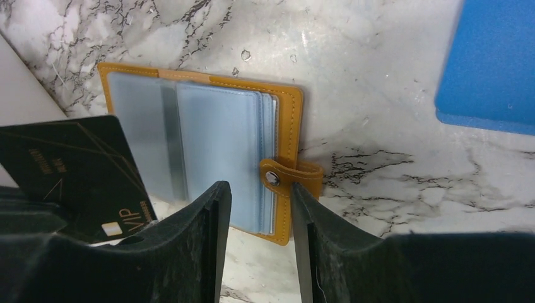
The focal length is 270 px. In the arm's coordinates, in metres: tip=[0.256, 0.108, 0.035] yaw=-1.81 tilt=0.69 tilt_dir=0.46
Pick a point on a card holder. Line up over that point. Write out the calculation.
Card holder: at (211, 107)
Going straight down, the gripper lands at: (270, 178)
Error right in the picture: about -0.037 m
Error up in the picture: about 0.038 m
Picture right, in the arm's axes = (cos(yaw), sin(yaw)) = (cos(-1.81), sin(-1.81)) = (-0.237, -0.972)
Picture up, in the arm's axes = (-sin(yaw), cos(yaw)) = (0.972, -0.237)
Move = error right * picture right + error up * picture up = -0.037 * (-0.237, -0.972) + 0.038 * (0.972, -0.237) = (0.046, 0.027) m
Goal = tip + move = (0.256, 0.108) + (0.046, 0.027) = (0.302, 0.135) m
Distance to move = sqrt(0.046^2 + 0.027^2) = 0.053 m
Already lined up (within 0.02 m)? 0.053 >= 0.02, so no
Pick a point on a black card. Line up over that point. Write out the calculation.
Black card: at (67, 160)
Going straight down, the gripper lands at: (270, 178)
Error right in the picture: about -0.070 m
Error up in the picture: about 0.023 m
Picture right, in the arm's axes = (cos(yaw), sin(yaw)) = (cos(-1.81), sin(-1.81)) = (-0.237, -0.972)
Picture up, in the arm's axes = (-sin(yaw), cos(yaw)) = (0.972, -0.237)
Move = error right * picture right + error up * picture up = -0.070 * (-0.237, -0.972) + 0.023 * (0.972, -0.237) = (0.039, 0.063) m
Goal = tip + move = (0.256, 0.108) + (0.039, 0.063) = (0.295, 0.171) m
Distance to move = sqrt(0.039^2 + 0.063^2) = 0.074 m
Already lined up (within 0.02 m)? 0.074 >= 0.02, so no
